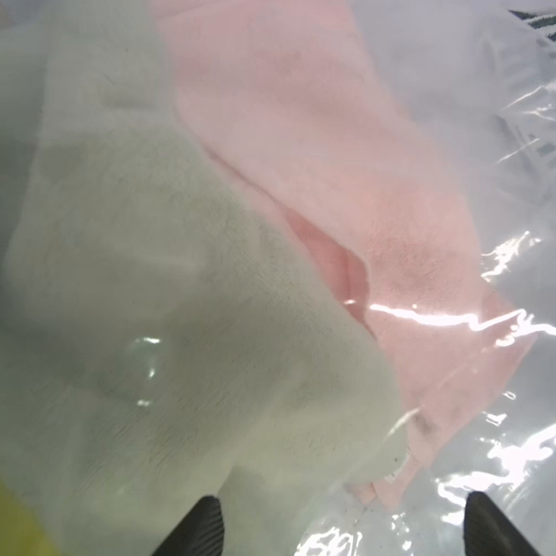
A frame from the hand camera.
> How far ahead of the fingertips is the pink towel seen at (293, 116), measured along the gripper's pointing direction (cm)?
16.5 centimeters.
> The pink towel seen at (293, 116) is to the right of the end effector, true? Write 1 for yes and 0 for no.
0
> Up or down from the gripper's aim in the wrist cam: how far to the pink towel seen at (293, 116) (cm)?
Up: 7.8 centimeters.
